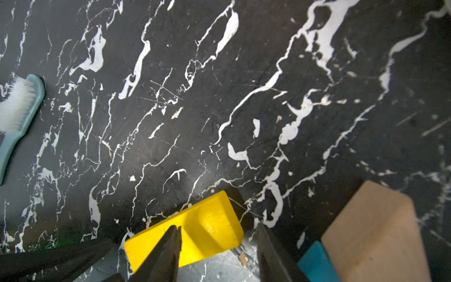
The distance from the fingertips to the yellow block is 5 mm.
